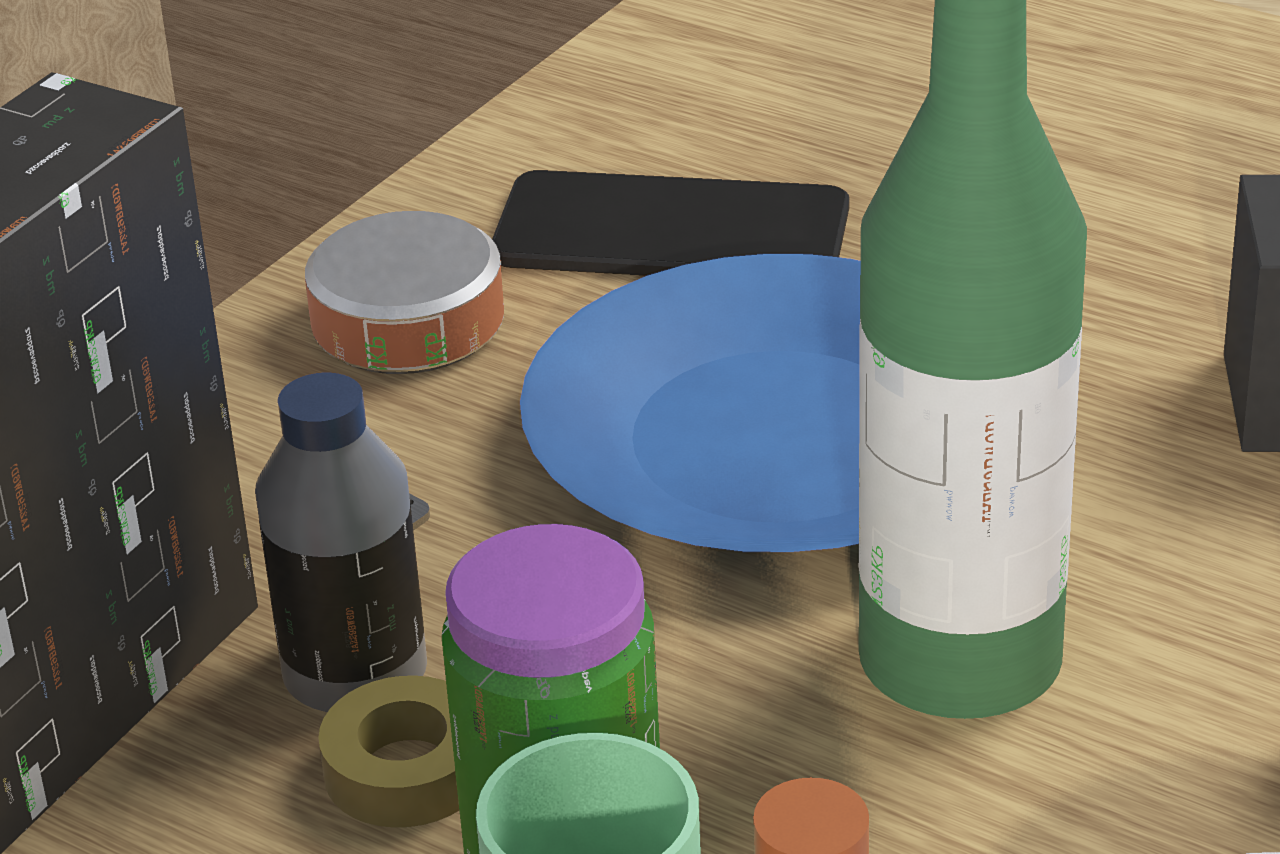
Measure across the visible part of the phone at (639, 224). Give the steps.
Physical size ≈ 15.8 cm
Edges: (500, 217), (843, 235)
Size in the image = √((843 − 500)² + (235 − 217)²) = 343 px
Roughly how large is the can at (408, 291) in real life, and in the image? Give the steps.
Physical size ≈ 8.3 cm
Edges: (308, 303), (501, 281)
Size in the image = √((501 − 308)² + (303 − 281)²) = 194 px
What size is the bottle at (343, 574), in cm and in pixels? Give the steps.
Physical size ≈ 11.9 cm
Edges: (315, 373), (359, 686)
Size in the image = √((359 − 315)² + (686 − 373)²) = 316 px
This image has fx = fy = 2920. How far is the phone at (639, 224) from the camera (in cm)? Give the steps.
Depth = focal length × physical size / size in the image = 2920 × 15.8 / 343 = 134.5 cm
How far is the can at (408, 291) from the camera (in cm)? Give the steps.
Depth = focal length × physical size / size in the image = 2920 × 8.3 / 194 = 124.9 cm
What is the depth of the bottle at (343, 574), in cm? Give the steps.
Depth = focal length × physical size / size in the image = 2920 × 11.9 / 316 = 110.0 cm
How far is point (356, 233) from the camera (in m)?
1.28
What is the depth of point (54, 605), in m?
1.01
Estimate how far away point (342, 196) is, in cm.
269.7
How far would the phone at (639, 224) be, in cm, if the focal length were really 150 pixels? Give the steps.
Depth = focal length × physical size / size in the image = 150 × 15.8 / 343 = 6.9 cm
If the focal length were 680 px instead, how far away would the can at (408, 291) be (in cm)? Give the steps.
Depth = focal length × physical size / size in the image = 680 × 8.3 / 194 = 29.1 cm
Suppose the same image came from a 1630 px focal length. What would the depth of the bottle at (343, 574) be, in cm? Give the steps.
Depth = focal length × physical size / size in the image = 1630 × 11.9 / 316 = 61.4 cm
